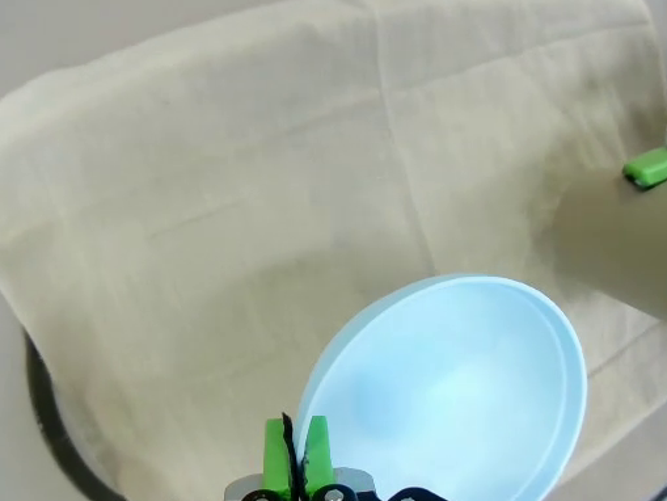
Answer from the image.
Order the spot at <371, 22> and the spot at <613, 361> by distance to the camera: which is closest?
the spot at <371, 22>

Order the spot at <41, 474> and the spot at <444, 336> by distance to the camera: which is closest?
the spot at <444, 336>

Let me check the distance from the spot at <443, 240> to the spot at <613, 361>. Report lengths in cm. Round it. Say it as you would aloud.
sixteen centimetres

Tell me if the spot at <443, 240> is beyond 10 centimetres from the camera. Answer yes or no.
yes

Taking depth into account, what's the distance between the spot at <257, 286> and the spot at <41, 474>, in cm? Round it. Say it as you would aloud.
seventeen centimetres

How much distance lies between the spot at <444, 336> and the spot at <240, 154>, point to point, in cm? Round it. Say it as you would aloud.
thirteen centimetres

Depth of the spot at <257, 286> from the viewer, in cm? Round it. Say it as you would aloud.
twenty-three centimetres

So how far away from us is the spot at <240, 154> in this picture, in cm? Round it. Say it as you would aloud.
twenty-two centimetres

